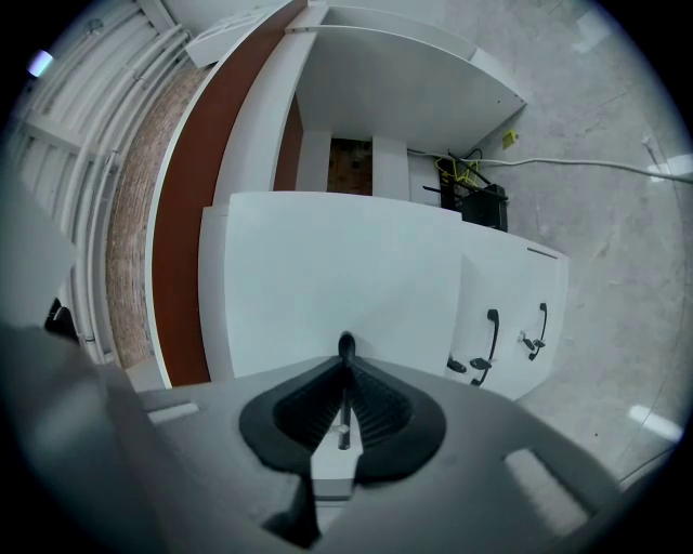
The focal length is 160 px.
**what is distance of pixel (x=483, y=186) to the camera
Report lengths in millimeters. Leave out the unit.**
454

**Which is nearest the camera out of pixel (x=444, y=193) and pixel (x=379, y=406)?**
pixel (x=379, y=406)

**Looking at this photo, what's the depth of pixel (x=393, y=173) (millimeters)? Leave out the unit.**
557

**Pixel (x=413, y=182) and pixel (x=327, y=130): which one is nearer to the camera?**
pixel (x=327, y=130)

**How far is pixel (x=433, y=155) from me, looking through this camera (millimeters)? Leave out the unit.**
578

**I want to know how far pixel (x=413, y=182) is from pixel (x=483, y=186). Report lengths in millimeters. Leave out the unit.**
282

